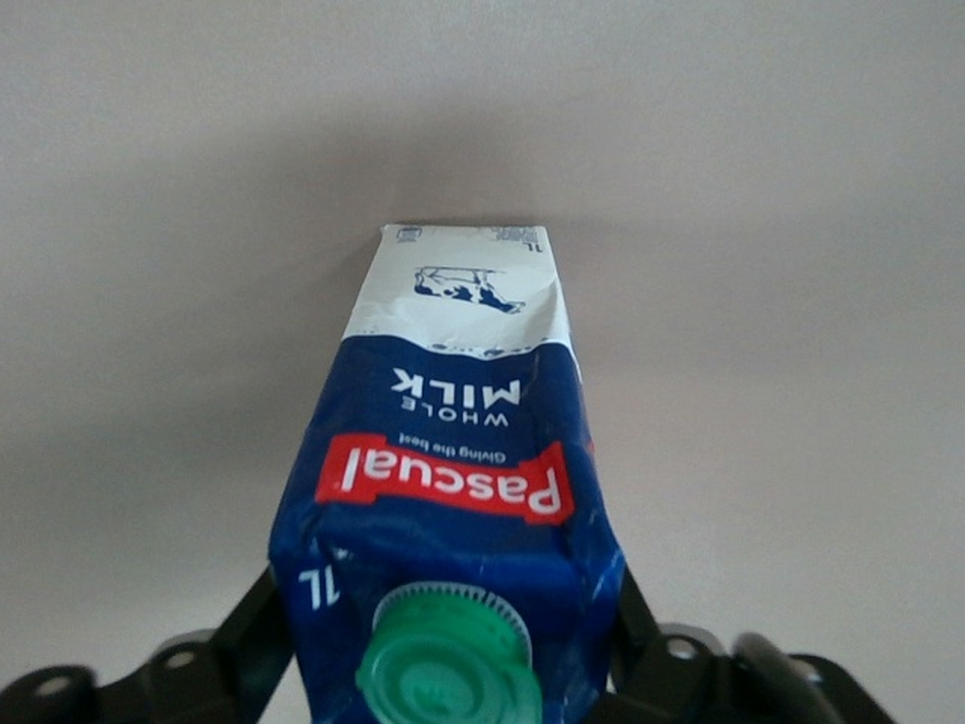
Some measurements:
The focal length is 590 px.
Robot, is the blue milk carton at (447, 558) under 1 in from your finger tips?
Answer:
no
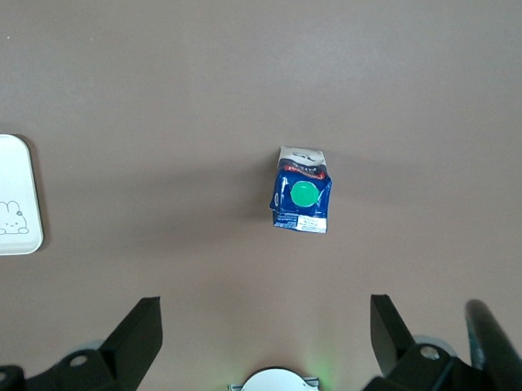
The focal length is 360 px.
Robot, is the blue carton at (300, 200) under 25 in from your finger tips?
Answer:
yes
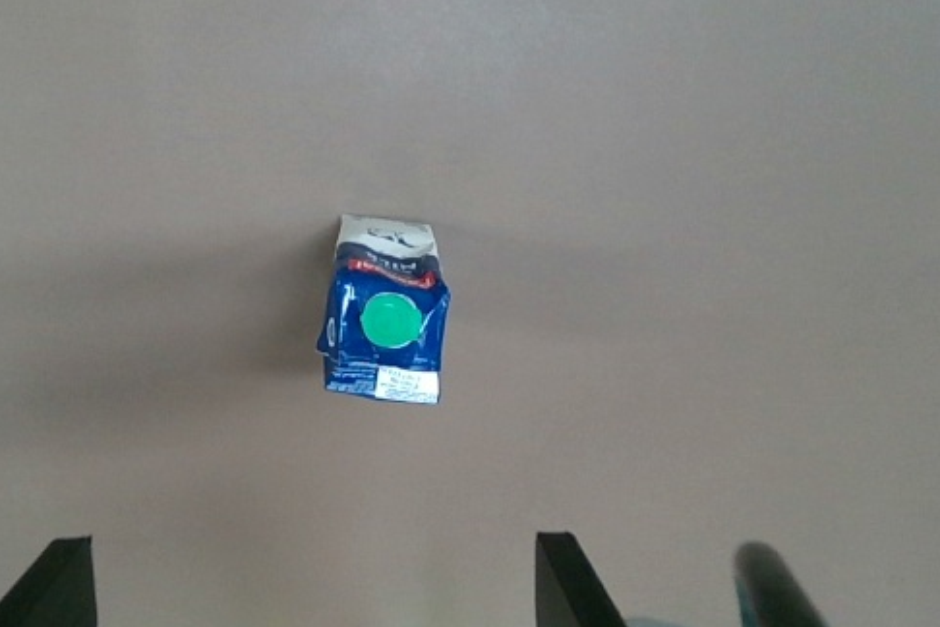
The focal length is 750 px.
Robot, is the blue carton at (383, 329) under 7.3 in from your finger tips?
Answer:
no
